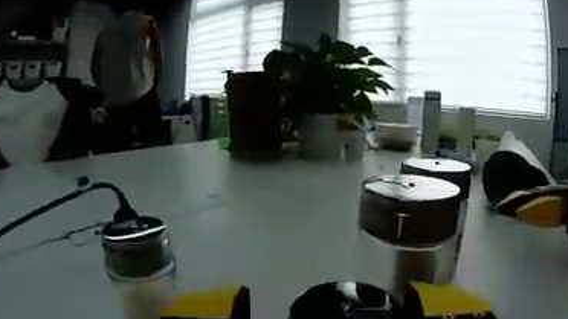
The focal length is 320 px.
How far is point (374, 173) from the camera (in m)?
0.778
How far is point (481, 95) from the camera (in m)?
2.194
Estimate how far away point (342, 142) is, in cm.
94.5
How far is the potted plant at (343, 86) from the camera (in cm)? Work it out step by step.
Physical size ≈ 30.3 cm
Edge pixels: (283, 111), (378, 72)
Apparent size = √((378 - 283)² + (111 - 72)²) = 103 px
Depth = focal length · physical size / apparent size = 320 · 30.3 / 103 = 94.1 cm
